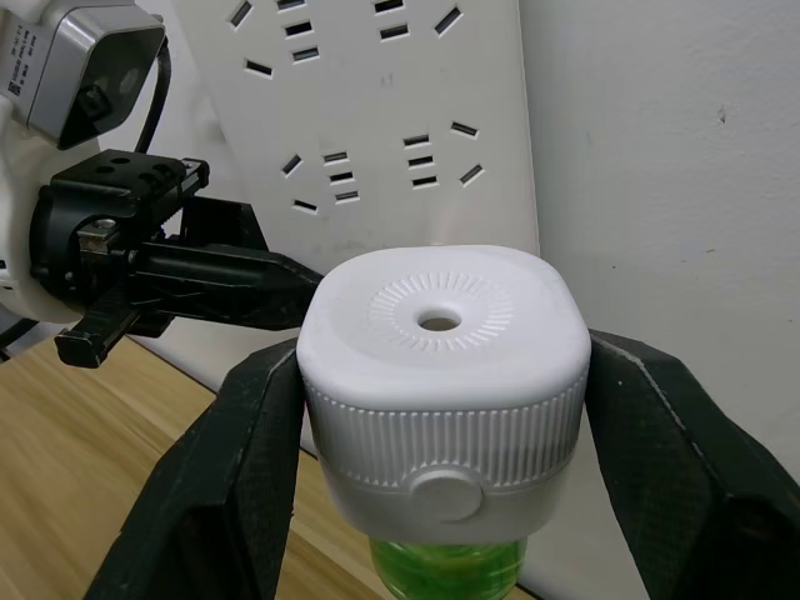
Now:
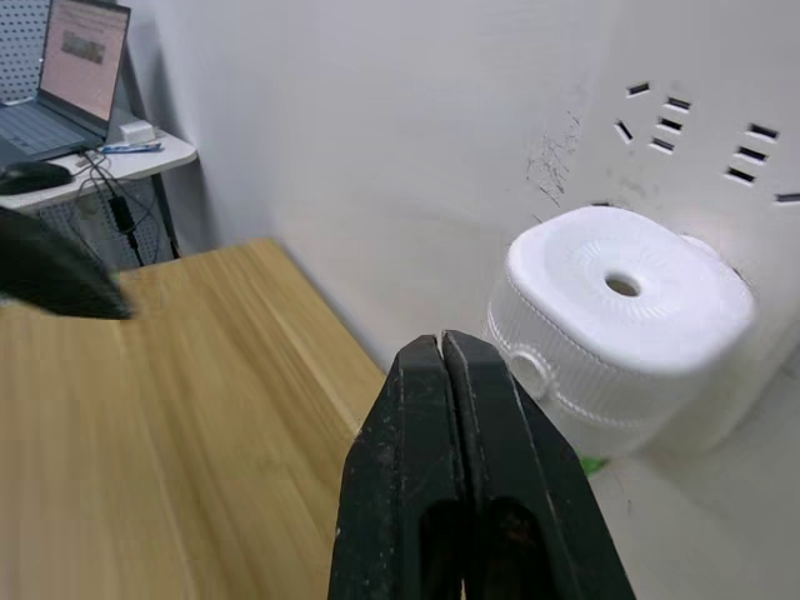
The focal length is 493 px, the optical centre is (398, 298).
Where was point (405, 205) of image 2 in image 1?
hidden
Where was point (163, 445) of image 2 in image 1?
[22, 576]
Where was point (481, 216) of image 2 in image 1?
hidden
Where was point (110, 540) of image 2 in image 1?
out of view
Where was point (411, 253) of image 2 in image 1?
hidden
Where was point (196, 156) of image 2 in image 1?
out of view
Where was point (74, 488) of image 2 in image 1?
out of view
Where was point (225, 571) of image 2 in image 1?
out of view
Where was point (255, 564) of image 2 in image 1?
out of view
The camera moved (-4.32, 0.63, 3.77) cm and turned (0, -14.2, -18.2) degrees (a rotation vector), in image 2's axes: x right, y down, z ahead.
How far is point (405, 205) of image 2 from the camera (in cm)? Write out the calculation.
In image 1: hidden, so can't triangulate
Depth by eye ≈ 32.0 cm
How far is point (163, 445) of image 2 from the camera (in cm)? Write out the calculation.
In image 1: (22, 576)
Lens distortion: small
With the camera's turn undone = (22, 576) rotated by (0, 14.2, 18.2) degrees = (132, 440)
Shift in x = 132 - 163 = -31 px
Pixels from centre = 132 - 398 = -266 px
Depth = (focal length × move right - pixels from centre × move ahead) / shift = (493 × (-4.32) - (-266) × 3.77) / (-31) = (-2129.76 - (-1002.82)) / (-31) = -1126.94 / (-31) = 36.4 cm
